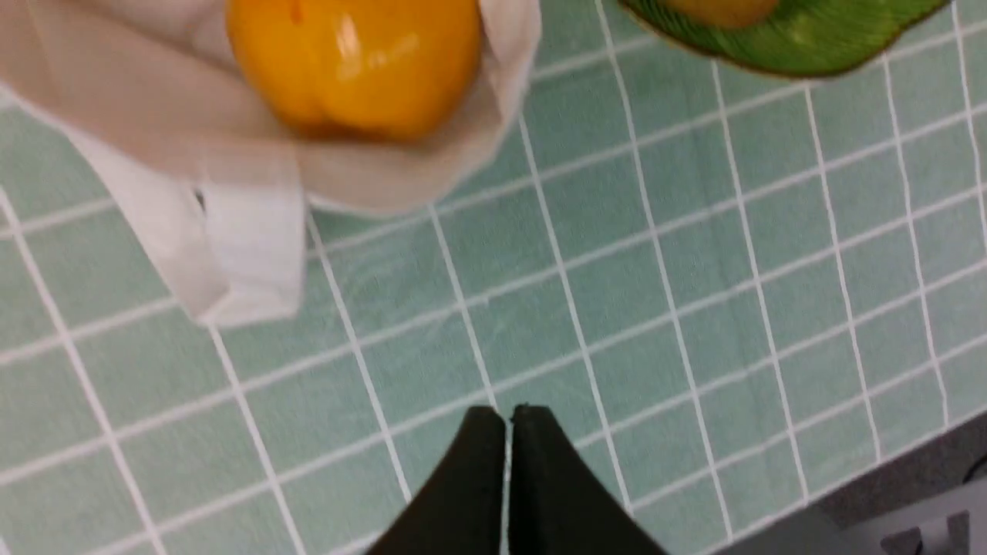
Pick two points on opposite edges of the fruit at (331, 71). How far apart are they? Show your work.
Real size ≈ 7.0 cm
Endpoints: (241, 71), (475, 71)
Size in the image = 475 - 241 = 234 px
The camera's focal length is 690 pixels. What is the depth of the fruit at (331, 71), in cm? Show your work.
Distance = focal length · real size / size in the image = 690 · 7.0 / 234 = 20.6 cm
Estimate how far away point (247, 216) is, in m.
0.178
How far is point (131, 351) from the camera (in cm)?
25.5
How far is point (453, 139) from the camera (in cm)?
20.4
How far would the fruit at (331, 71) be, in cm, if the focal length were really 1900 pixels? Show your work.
Distance = focal length · real size / size in the image = 1900 · 7.0 / 234 = 56.8 cm
